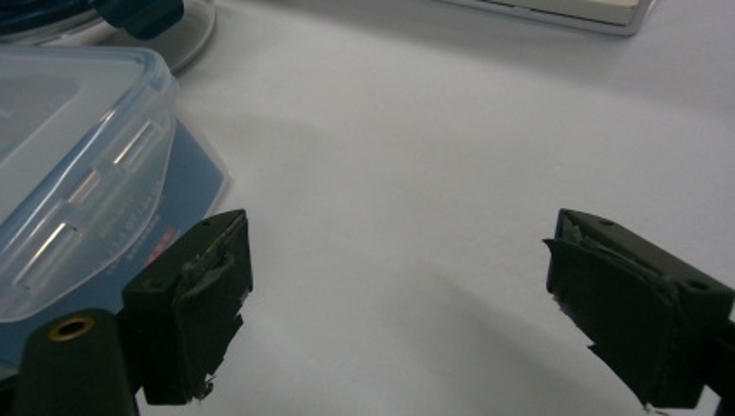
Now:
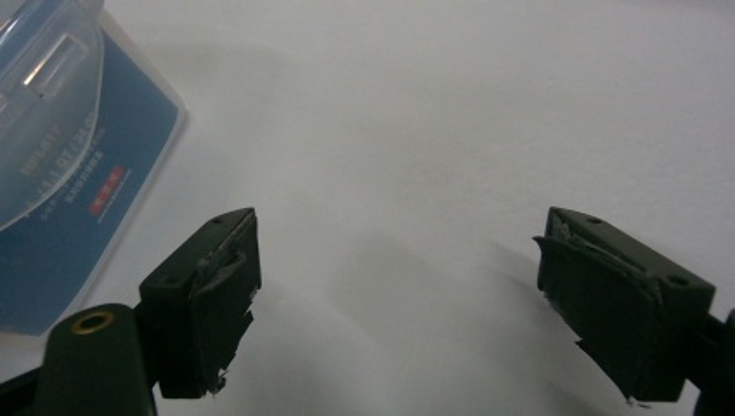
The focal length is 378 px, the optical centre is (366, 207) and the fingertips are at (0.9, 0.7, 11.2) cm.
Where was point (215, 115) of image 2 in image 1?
[256, 180]
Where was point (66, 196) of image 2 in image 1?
[128, 255]
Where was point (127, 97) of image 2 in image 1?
[186, 168]
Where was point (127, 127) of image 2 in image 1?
[182, 193]
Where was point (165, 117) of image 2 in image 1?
[212, 182]
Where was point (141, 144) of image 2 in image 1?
[190, 207]
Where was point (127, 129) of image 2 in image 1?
[182, 194]
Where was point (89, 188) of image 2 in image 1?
[146, 246]
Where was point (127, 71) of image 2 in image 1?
[188, 147]
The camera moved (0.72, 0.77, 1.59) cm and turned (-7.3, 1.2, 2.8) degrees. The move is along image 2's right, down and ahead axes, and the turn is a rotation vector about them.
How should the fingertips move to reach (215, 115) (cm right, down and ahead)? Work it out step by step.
Same point in image 1: (256, 180)
Lens distortion: small
Without the rotation = (256, 180) rotated by (7.3, -1.2, -2.8) degrees = (243, 136)
Disparity in x = 243 - 215 = 28 px
Pixels from centre = 243 - 366 = -123 px
Depth = (focal length · move right - pixels from centre · move ahead) / disparity = (378 · 0.72 - (-123) · 1.59) / 28 = (272.16 - (-195.57)) / 28 = 467.73 / 28 = 16.7 cm
Right of the camera = (x - centre x) · depth / focal length = (215 - 366) · 16.7 / 378 = -6.7 cm
Down from the camera = (y - centre y) · depth / focal length = (115 - 207) · 16.7 / 378 = -4.1 cm
From the fingertips = (right, down, depth) - fingertips = (-6.7, -4.1, 16.7) - (0.9, 0.7, 11.2) = (-7.6, -4.8, 5.5) cm
Between the fingers? no
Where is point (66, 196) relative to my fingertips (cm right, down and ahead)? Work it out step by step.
Same point in image 1: (128, 255)
Lens distortion: small
Without the rotation = (128, 255) rotated by (7.3, -1.2, -2.8) degrees = (121, 219)
Disparity in x = 121 - 66 = 55 px
Pixels from centre = 121 - 366 = -245 px
Depth = (focal length · move right - pixels from centre · move ahead) / disparity = (378 · 0.72 - (-245) · 1.59) / 55 = (272.16 - (-389.55)) / 55 = 661.71 / 55 = 12.0 cm
Right of the camera = (x - centre x) · depth / focal length = (66 - 366) · 12.0 / 378 = -9.5 cm
Down from the camera = (y - centre y) · depth / focal length = (196 - 207) · 12.0 / 378 = -0.3 cm
From the fingertips = (right, down, depth) - fingertips = (-9.5, -0.3, 12.0) - (0.9, 0.7, 11.2) = (-10.4, -1.0, 0.8) cm
Between the fingers? no
